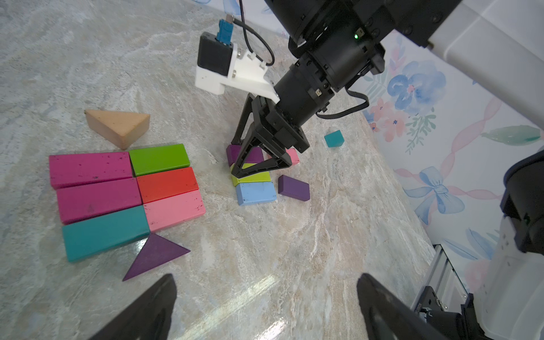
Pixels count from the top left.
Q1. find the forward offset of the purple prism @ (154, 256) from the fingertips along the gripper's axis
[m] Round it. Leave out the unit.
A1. 0.06

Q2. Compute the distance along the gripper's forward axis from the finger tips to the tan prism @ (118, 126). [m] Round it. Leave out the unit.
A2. 0.14

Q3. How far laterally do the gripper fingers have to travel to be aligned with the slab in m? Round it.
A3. left by 0.16

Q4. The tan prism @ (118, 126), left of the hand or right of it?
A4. left

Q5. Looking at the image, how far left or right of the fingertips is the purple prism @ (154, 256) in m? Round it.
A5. left by 0.10

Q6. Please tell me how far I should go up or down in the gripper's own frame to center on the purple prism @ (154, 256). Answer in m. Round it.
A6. down by 0.06

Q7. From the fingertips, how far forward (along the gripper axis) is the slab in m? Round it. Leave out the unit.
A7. 0.09

